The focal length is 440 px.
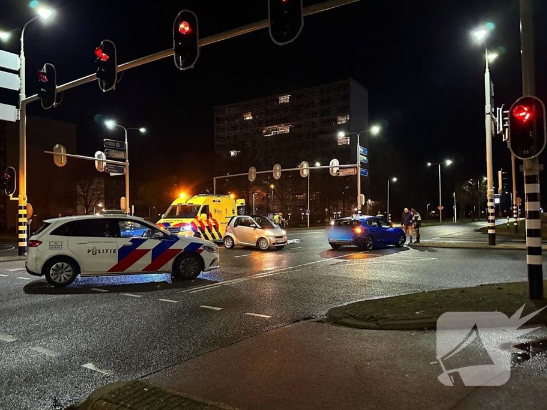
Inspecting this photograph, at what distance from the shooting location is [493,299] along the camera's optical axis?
723 cm

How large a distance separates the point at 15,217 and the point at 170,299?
252 feet

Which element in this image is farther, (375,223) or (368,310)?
(375,223)

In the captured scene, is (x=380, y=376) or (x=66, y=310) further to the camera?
(x=66, y=310)

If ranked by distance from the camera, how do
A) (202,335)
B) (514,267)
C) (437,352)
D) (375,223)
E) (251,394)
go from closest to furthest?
(251,394), (437,352), (202,335), (514,267), (375,223)

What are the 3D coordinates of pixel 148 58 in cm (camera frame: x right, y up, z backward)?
(-324, 378, -1136)

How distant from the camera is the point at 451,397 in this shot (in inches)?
153

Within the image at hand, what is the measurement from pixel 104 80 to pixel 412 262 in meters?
10.6

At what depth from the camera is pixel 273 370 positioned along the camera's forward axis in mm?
4657

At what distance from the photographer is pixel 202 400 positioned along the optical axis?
12.4 feet

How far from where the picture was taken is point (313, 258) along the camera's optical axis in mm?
15578

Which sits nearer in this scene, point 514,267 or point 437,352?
point 437,352

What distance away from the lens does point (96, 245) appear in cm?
1026

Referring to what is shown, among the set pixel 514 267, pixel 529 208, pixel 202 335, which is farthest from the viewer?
pixel 514 267

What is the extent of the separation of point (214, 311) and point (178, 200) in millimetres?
15031

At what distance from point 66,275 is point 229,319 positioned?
5072mm

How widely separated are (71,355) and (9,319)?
8.29 feet

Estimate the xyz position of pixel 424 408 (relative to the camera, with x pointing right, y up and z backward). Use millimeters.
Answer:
(1249, -1681, -3674)

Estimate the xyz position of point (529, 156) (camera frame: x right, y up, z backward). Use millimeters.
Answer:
(4049, 758, -7057)

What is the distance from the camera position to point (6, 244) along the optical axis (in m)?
29.0

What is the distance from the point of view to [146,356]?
5.21m

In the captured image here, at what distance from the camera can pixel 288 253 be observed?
17.5 m

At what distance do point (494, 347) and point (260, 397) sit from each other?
9.94 feet
